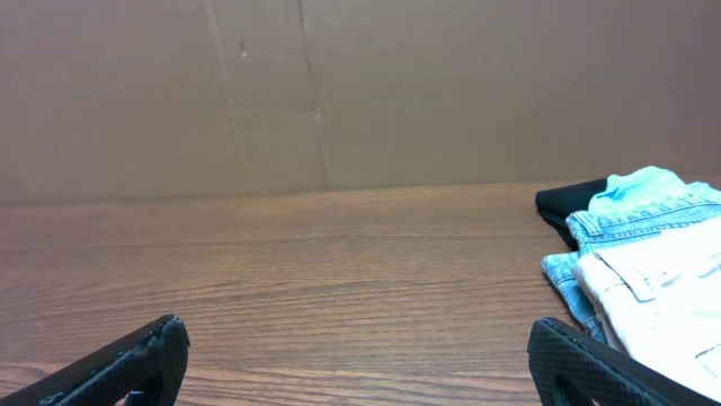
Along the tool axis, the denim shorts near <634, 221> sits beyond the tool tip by 25.4 centimeters.
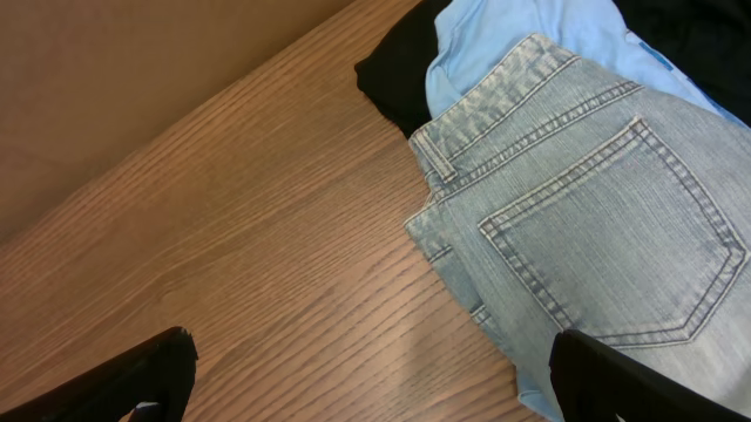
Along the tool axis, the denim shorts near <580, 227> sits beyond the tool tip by 15.6 centimeters.
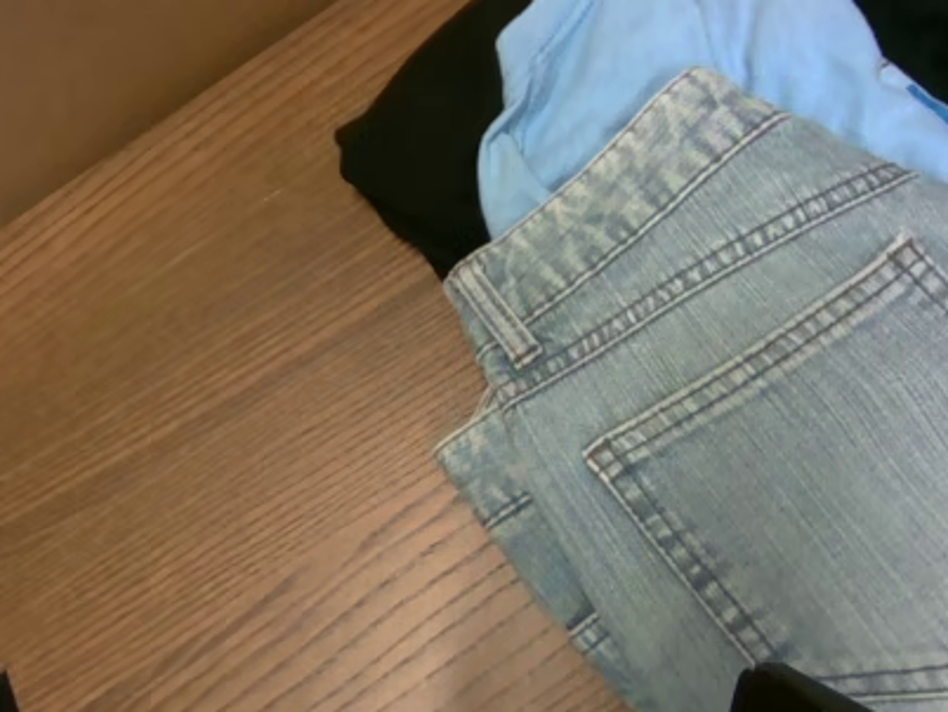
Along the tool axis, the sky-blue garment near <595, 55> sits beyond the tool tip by 27.8 centimeters.
